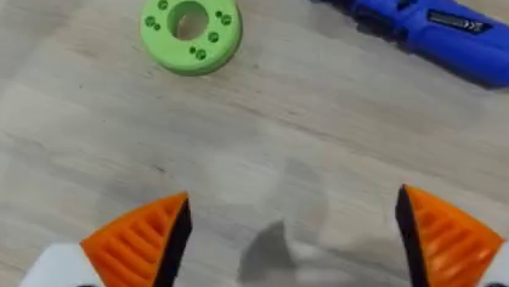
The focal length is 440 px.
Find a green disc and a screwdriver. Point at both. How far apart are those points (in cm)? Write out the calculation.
Green disc: at (193, 56), depth ≈ 39.5 cm
Screwdriver: at (403, 11), depth ≈ 36.7 cm
Gap across the image ≈ 18.1 cm
Depth gap = 39.5 − 36.7 = 2.8 cm
Total distance = √(gap across the image² + depth gap²) = √(18.1² + 2.8²) = 18.3 cm
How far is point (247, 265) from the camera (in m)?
0.386
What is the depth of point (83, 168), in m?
0.411
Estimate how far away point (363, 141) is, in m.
0.392
